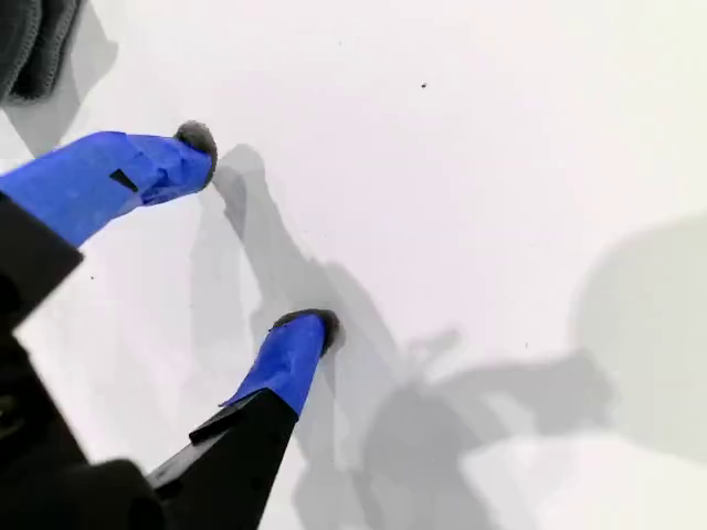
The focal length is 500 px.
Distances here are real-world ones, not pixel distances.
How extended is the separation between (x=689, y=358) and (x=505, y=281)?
0.128 feet

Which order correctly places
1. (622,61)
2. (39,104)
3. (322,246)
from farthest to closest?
(39,104) → (322,246) → (622,61)

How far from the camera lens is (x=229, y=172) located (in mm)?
146

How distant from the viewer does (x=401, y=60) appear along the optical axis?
115mm

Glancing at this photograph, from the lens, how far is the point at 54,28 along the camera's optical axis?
6.66 inches

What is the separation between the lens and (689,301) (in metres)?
0.099

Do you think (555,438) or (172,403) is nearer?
(555,438)

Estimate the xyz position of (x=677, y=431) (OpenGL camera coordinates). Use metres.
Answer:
(0.067, -0.035, -0.105)

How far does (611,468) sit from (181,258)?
0.133m

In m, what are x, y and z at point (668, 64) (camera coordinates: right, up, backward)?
(0.058, 0.037, -0.093)

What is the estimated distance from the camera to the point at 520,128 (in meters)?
0.107

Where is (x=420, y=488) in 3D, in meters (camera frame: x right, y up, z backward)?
(0.017, -0.062, -0.138)

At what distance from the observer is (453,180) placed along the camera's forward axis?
0.115 meters

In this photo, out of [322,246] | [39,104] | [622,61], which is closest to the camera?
[622,61]

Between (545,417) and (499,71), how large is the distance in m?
0.079

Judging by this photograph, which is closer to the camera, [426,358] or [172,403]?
[426,358]

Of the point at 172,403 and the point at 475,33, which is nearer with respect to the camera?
the point at 475,33

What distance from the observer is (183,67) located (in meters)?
0.147

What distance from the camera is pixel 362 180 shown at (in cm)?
12.6

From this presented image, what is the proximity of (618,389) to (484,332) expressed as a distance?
1.19 inches

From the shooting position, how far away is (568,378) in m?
0.113

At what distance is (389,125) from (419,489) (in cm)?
9.8

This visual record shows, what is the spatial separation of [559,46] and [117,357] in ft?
0.576
